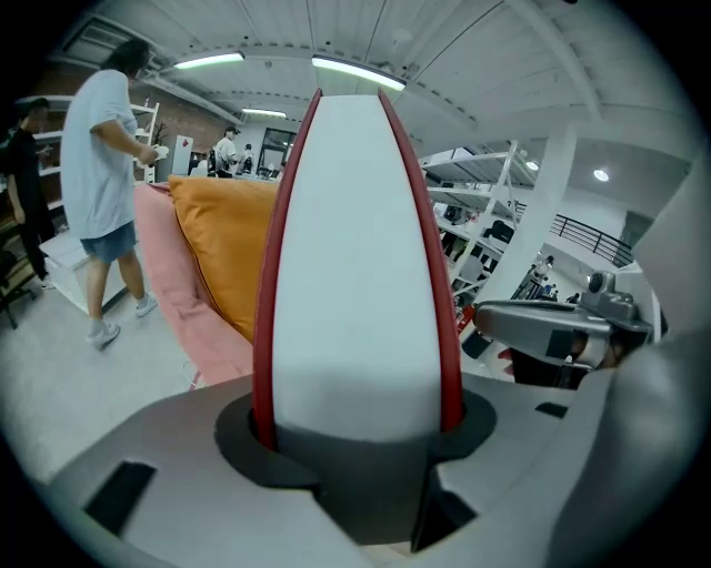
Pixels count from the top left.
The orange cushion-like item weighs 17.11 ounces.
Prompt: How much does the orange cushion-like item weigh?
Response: It weighs 17.11 ounces.

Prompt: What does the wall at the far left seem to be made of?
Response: It seems to be made of brick.

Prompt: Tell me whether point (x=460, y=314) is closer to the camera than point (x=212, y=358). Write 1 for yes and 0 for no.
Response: 0

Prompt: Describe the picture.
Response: A fisheye view from a gripper with a white, red-edged finger shows a bright indoor workspace with people, shelves, and orange and pink soft items on the left.

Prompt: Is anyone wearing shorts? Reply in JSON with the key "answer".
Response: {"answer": "yes"}

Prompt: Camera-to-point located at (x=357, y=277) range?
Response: around 0.2 feet

